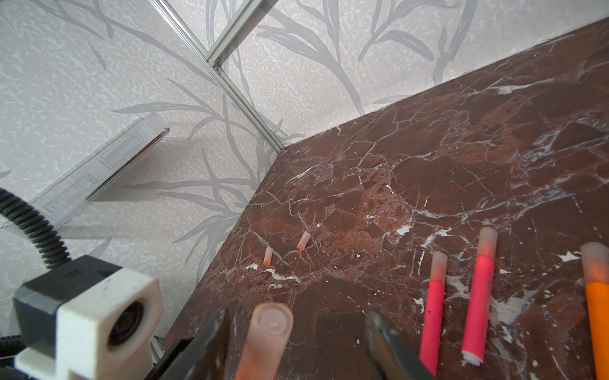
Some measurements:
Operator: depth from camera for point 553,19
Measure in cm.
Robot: 41.5
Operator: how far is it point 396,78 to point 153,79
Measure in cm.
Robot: 70.3
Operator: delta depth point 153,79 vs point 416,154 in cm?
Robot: 23.4
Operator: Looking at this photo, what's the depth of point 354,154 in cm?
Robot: 55.3
